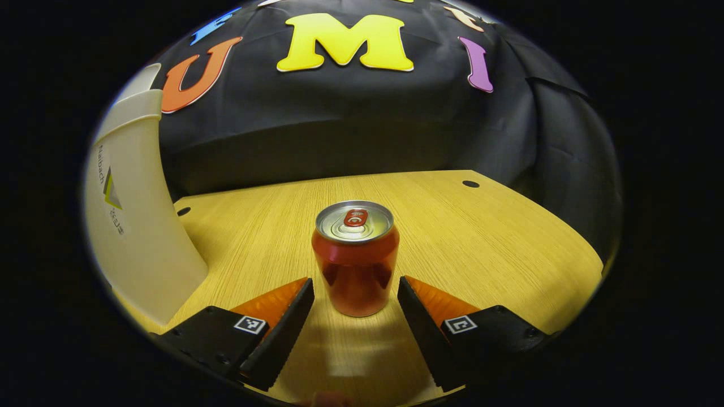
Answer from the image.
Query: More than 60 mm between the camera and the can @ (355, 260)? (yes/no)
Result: yes
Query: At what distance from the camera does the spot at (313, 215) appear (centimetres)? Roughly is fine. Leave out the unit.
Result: 33
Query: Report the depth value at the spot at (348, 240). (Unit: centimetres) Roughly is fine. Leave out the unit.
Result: 10
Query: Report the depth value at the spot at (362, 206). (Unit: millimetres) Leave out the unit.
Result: 133
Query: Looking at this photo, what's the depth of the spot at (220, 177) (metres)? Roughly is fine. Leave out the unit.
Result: 0.40
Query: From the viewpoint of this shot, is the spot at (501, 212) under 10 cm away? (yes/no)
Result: no
